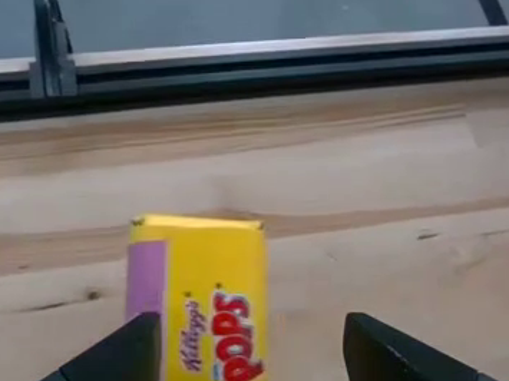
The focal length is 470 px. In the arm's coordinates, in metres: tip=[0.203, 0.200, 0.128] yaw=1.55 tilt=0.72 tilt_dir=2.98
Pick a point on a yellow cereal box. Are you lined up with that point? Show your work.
Yellow cereal box: at (195, 257)
Going straight down, the gripper lands at: (247, 347)
Gap right in the image ≈ -0.014 m
Gap up in the image ≈ 0.025 m
Image right, in the arm's axes = (cos(yaw), sin(yaw)) = (cos(1.55), sin(1.55)) = (0.021, 1.000)
Image up, in the arm's axes = (-sin(yaw), cos(yaw)) = (-1.000, 0.021)
Move = gap right × image right + gap up × image up = -0.014 × (0.021, 1.000) + 0.025 × (-1.000, 0.021) = (-0.025, -0.013) m
New position = tip + move = (0.203, 0.200) + (-0.025, -0.013) = (0.178, 0.187) m
Distance to move = √((-0.025)² + (-0.013)²) = 0.028 m
Lined up (within 0.02 m)? 0.028 ≥ 0.02, so no
